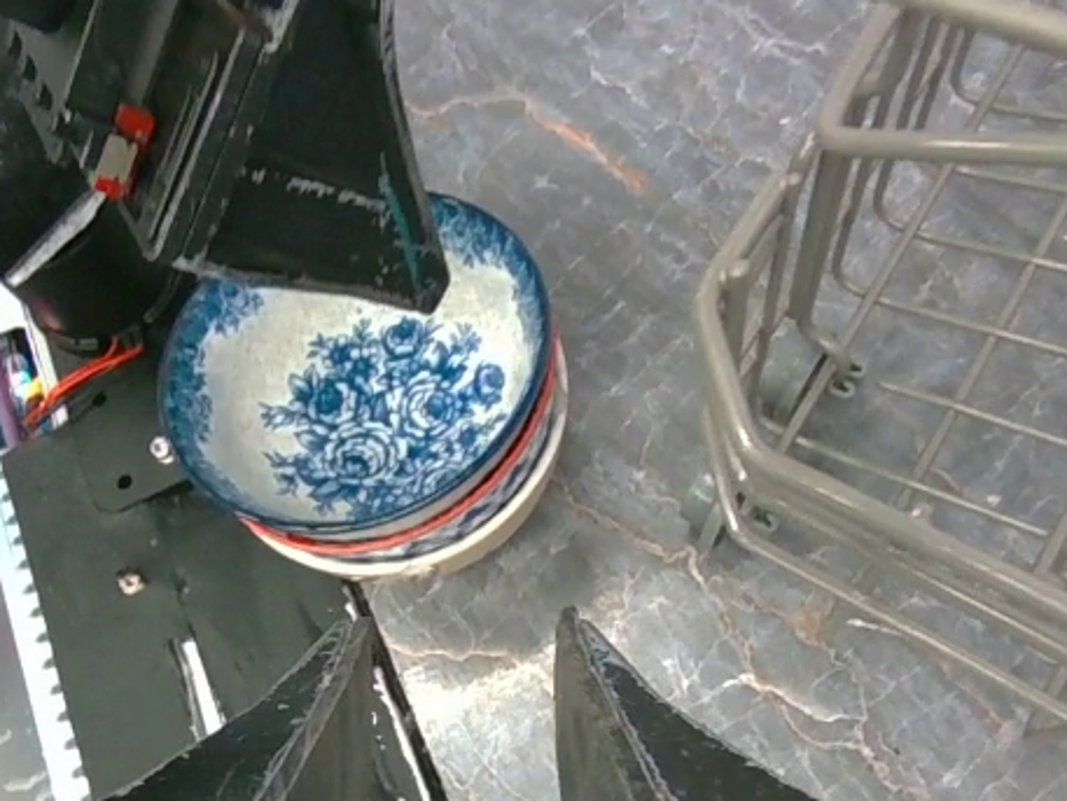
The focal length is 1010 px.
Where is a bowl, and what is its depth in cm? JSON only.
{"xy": [344, 400], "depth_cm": 33.8}
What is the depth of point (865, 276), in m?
0.379
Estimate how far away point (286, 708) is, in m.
0.107
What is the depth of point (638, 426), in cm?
37.5
